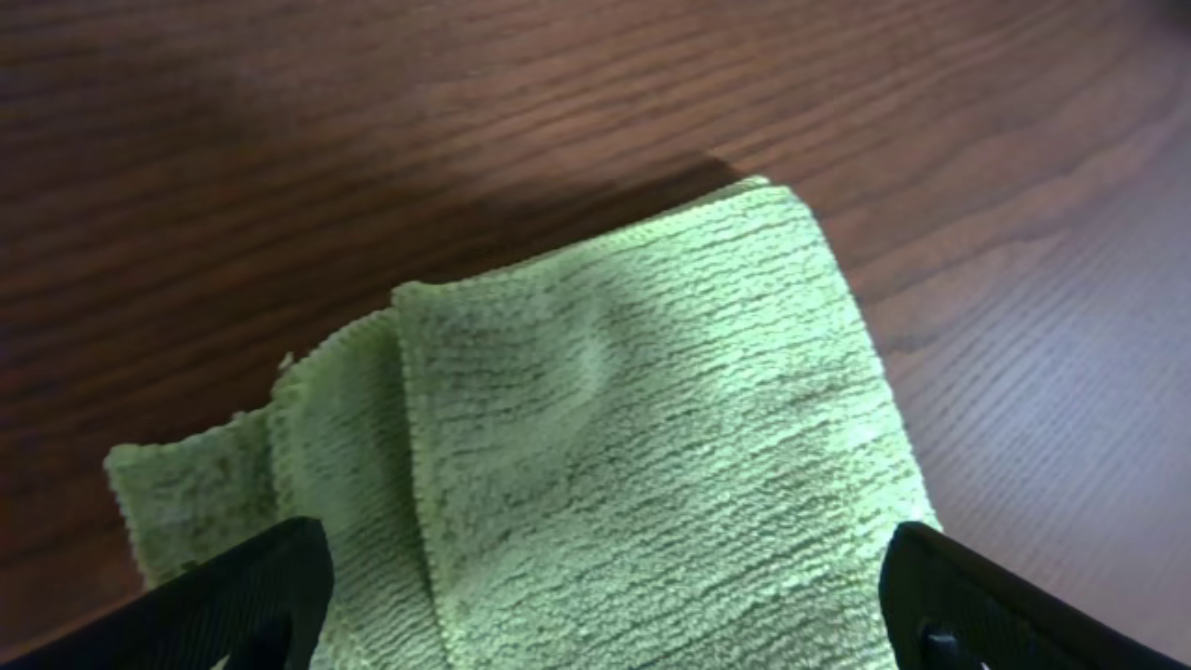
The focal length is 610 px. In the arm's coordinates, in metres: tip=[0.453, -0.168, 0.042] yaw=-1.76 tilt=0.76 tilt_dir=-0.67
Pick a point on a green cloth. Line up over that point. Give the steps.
Green cloth: at (588, 449)
Spot straight below the gripper: (541, 530)
Offset right in the image ≈ 0.010 m
Offset up in the image ≈ 0.016 m
Image right, in the arm's axes = (cos(yaw), sin(yaw)) = (cos(-1.76), sin(-1.76)) = (-0.188, -0.982)
Image up, in the arm's axes = (-sin(yaw), cos(yaw)) = (0.982, -0.188)
Move = offset right · image right + offset up · image up = 0.010 · (-0.188, -0.982) + 0.016 · (0.982, -0.188) = (0.014, -0.013) m
New position = tip + move = (0.453, -0.168) + (0.014, -0.013) = (0.467, -0.181) m
Distance to move = √(0.014² + (-0.013)²) = 0.019 m
Already lined up (within 0.02 m)? 0.019 < 0.02, so yes
